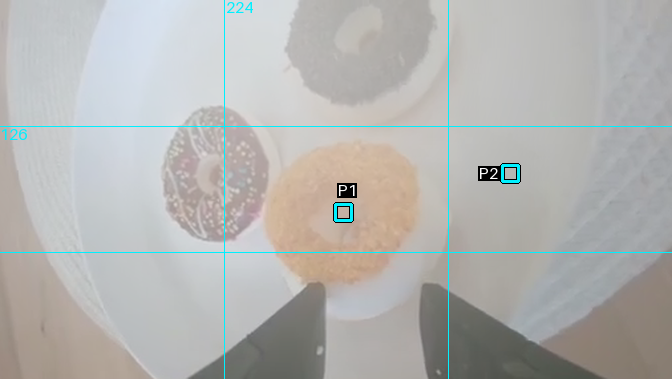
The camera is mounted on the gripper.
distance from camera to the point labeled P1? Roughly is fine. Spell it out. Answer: five inches
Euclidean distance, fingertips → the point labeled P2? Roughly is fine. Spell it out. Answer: two inches
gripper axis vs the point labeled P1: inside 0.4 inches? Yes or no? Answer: no
